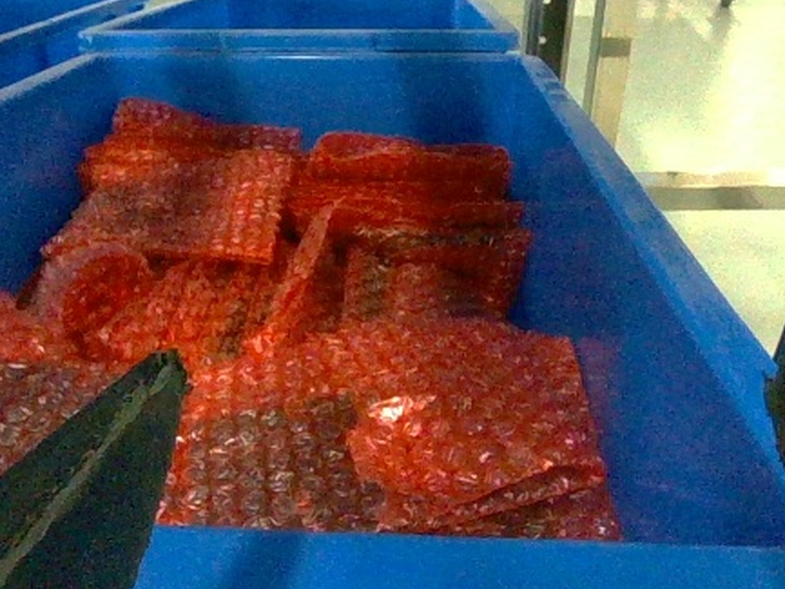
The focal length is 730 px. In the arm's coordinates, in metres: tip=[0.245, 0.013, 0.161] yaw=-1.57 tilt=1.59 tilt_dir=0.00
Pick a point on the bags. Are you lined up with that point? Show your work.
Bags: at (281, 337)
Going straight down, the gripper lands at: (455, 578)
Offset right in the image ~ -0.067 m
Offset up in the image ~ 0.179 m
Image right, in the arm's axes = (cos(yaw), sin(yaw)) = (cos(-1.57), sin(-1.57)) = (0.001, -1.000)
Image up, in the arm's axes = (-sin(yaw), cos(yaw)) = (1.000, 0.001)
Move = offset right * image right + offset up * image up = -0.067 * (0.001, -1.000) + 0.179 * (1.000, 0.001) = (0.179, 0.067) m
New position = tip + move = (0.245, 0.013) + (0.179, 0.067) = (0.424, 0.080) m
Length of the move = sqrt(0.179**2 + 0.067**2) = 0.191 m
Lined up (within 0.02 m)? 0.191 >= 0.02, so no
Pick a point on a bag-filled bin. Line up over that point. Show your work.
Bag-filled bin: at (537, 580)
Going straight down, the gripper lands at: (455, 578)
Offset right in the image ~ 0.014 m
Offset up in the image ~ 0.000 m
Image right, in the arm's axes = (cos(yaw), sin(yaw)) = (cos(-1.57), sin(-1.57)) = (0.001, -1.000)
Image up, in the arm's axes = (-sin(yaw), cos(yaw)) = (1.000, 0.001)
Move = offset right * image right + offset up * image up = 0.014 * (0.001, -1.000) + 0.000 * (1.000, 0.001) = (0.000, -0.014) m
New position = tip + move = (0.245, 0.013) + (0.000, -0.014) = (0.245, -0.001) m
Length of the move = sqrt(0.000**2 + (-0.014)**2) = 0.014 m
Already lined up (within 0.02 m)? 0.014 < 0.02, so yes
